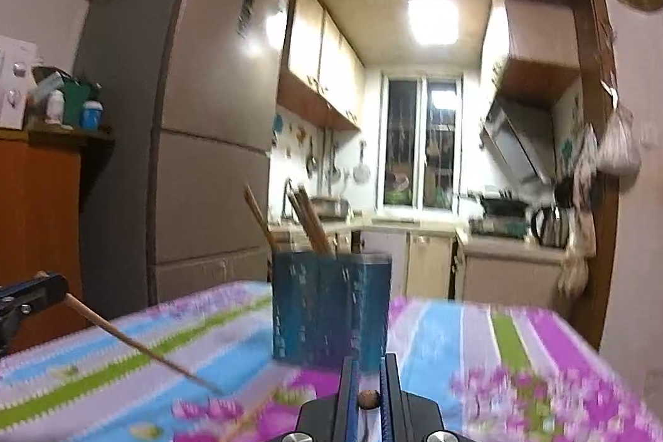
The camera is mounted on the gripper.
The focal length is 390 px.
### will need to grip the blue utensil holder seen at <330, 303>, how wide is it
13.9cm

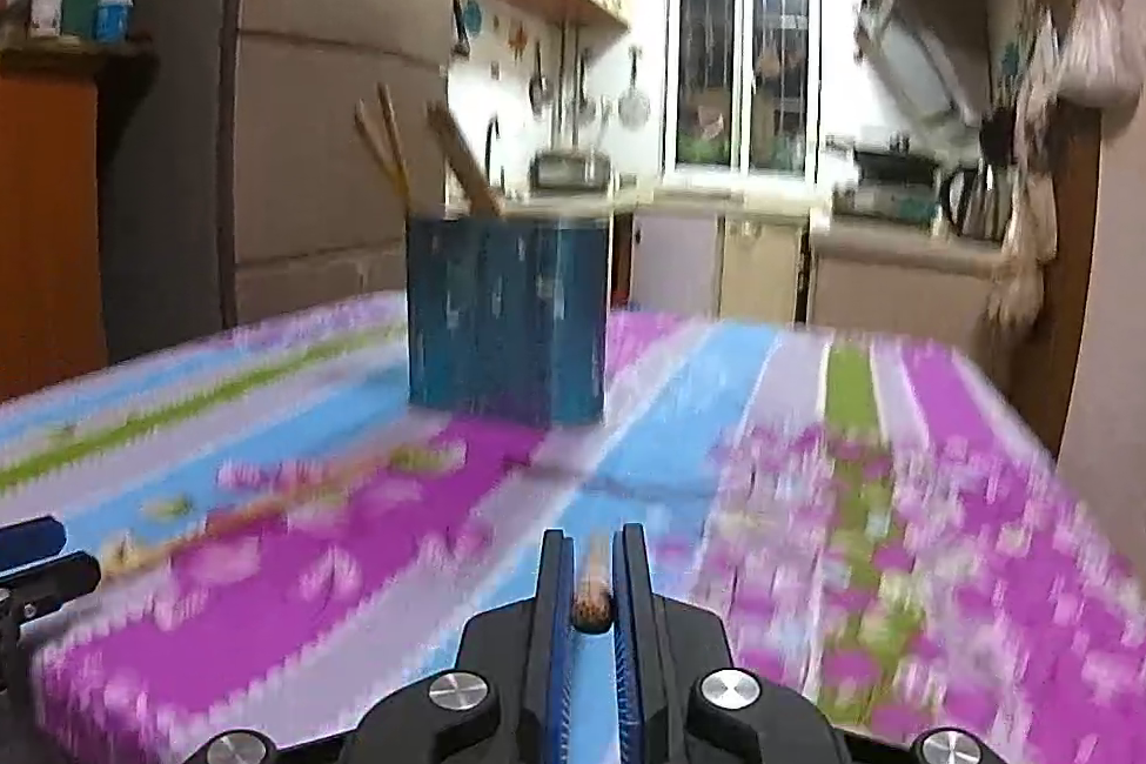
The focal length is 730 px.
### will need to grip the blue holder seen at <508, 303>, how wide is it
13.8cm

